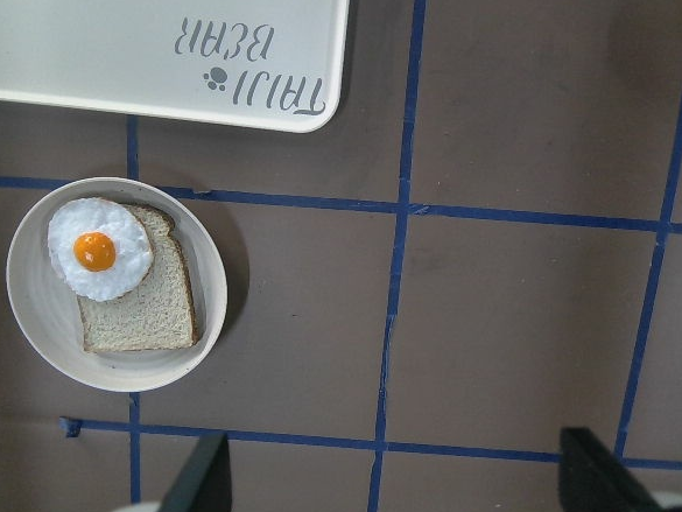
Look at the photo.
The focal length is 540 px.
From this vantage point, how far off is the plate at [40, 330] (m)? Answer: 0.506
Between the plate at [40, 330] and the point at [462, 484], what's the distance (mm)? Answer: 434
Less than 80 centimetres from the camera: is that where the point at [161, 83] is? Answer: Yes.
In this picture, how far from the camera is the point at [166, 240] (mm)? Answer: 483
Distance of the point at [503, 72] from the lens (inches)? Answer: 18.2
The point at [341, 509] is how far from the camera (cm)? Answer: 56.1
